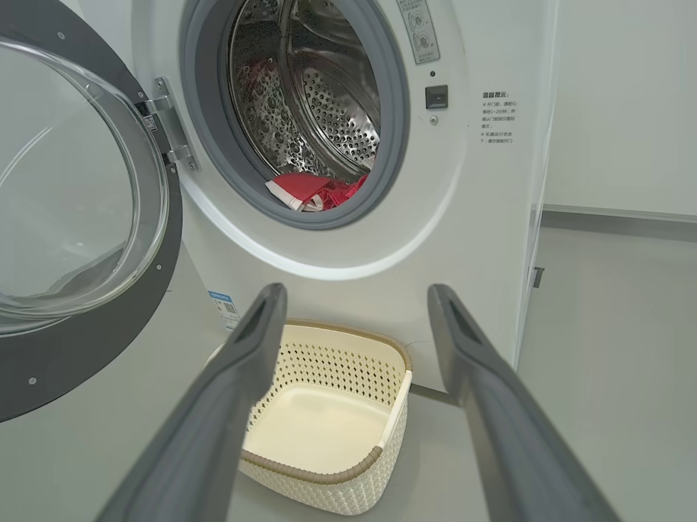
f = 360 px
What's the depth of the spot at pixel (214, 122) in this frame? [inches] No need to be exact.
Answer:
~18 in
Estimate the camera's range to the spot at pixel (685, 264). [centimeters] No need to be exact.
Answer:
~69 cm
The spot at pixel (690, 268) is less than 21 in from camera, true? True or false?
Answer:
false
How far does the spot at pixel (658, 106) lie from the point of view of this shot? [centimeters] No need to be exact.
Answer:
~66 cm
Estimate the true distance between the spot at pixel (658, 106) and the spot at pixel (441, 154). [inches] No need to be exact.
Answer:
~24 in
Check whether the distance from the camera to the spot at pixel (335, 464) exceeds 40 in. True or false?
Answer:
false
